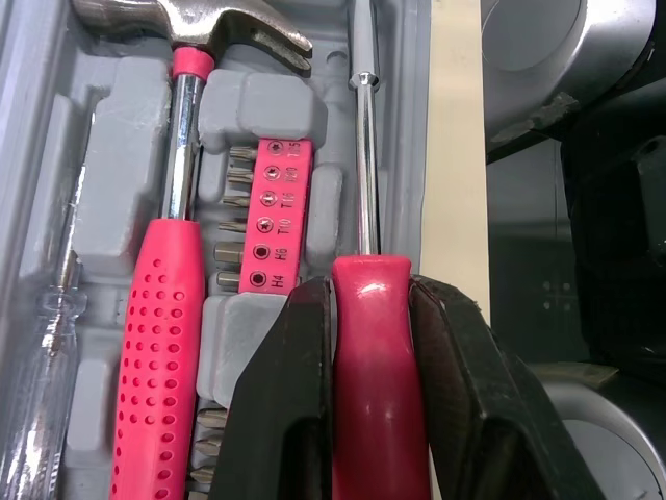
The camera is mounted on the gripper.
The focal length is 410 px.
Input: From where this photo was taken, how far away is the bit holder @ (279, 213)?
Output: 12 cm
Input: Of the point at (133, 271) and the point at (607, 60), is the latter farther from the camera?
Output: yes
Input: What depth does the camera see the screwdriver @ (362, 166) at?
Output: 12 cm
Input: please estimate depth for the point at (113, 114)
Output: 12 cm
